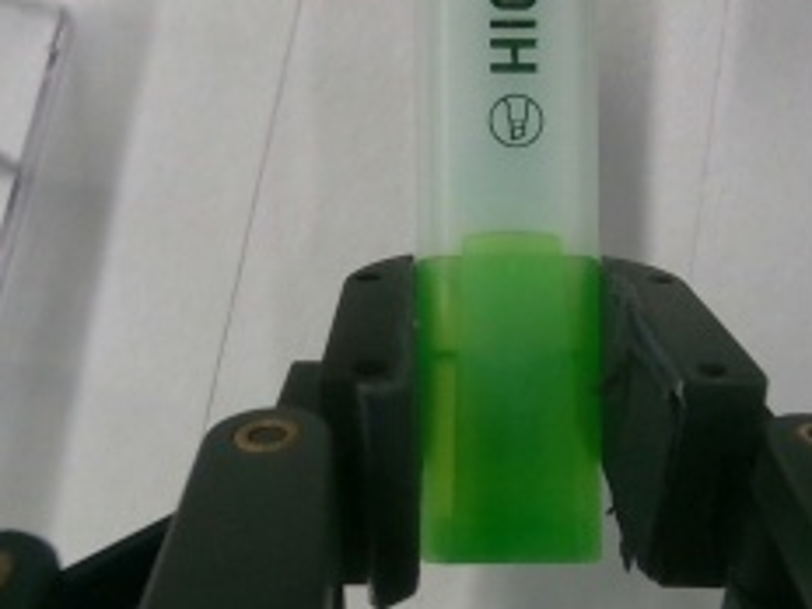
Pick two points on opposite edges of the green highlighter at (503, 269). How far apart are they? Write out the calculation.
Actual size ≈ 2.1 cm
Endpoints: (418, 269), (596, 269)
Size in pixels = 596 - 418 = 178 px
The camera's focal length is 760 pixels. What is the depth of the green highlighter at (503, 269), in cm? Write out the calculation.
Distance from the camera = focal length * actual size / size in pixels = 760 * 2.1 / 178 = 9.0 cm
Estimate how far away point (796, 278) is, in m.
0.149
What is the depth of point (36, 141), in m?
0.171
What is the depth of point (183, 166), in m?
0.166
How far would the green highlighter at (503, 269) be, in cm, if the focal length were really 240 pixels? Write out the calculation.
Distance from the camera = focal length * actual size / size in pixels = 240 * 2.1 / 178 = 2.8 cm
